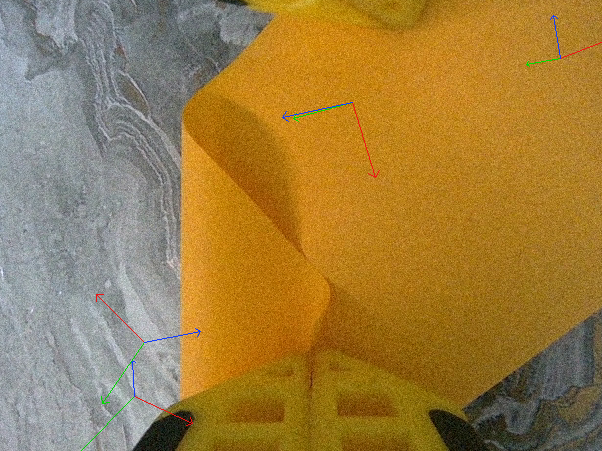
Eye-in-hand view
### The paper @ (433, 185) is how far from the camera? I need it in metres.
0.083 m.

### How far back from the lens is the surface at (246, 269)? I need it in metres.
0.096 m.

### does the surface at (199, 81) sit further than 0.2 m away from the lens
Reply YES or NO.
NO.

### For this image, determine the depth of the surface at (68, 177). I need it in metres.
0.120 m.

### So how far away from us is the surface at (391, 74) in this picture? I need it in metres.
0.086 m.

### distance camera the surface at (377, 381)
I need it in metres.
0.073 m.

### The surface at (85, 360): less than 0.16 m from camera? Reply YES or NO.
YES.

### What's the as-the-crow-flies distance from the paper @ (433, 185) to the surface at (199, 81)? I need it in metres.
0.068 m.

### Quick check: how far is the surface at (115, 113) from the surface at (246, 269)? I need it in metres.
0.063 m.

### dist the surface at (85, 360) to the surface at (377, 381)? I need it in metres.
0.095 m.

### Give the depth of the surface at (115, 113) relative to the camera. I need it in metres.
0.114 m.

